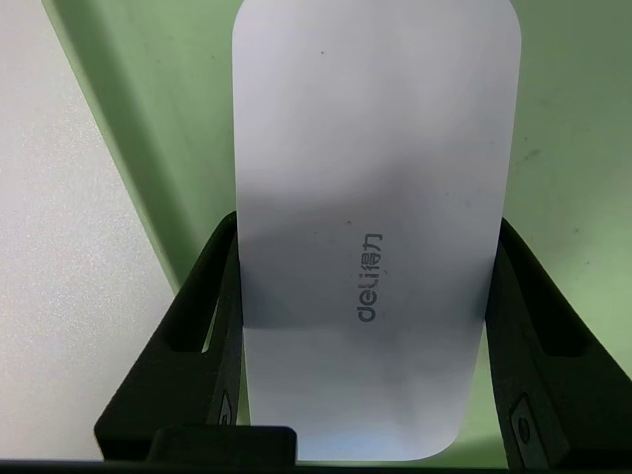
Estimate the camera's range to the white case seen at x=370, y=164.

It's 4.2 in away.

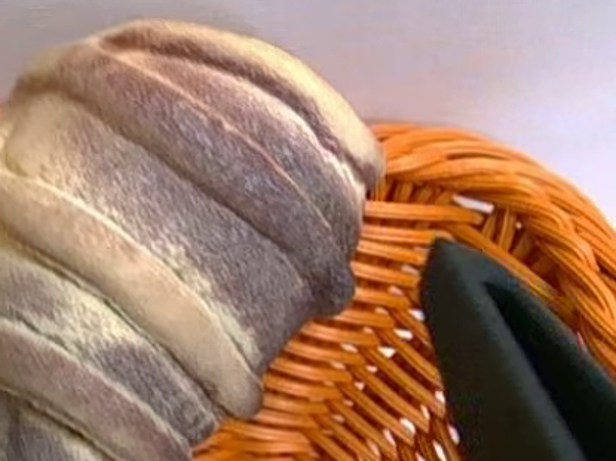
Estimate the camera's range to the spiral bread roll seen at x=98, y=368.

It's 5.3 in away.

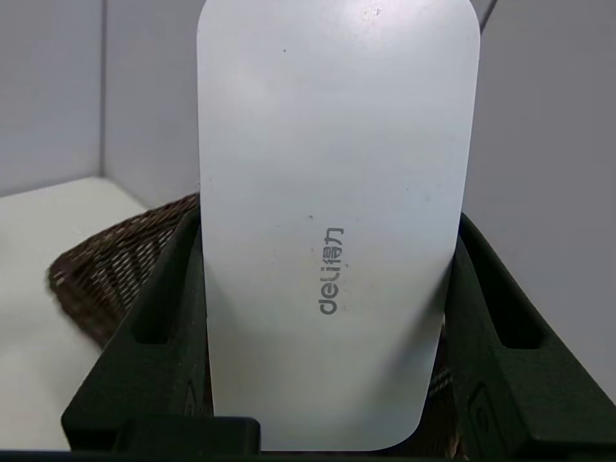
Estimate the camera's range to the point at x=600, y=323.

It's 11.2 in away.

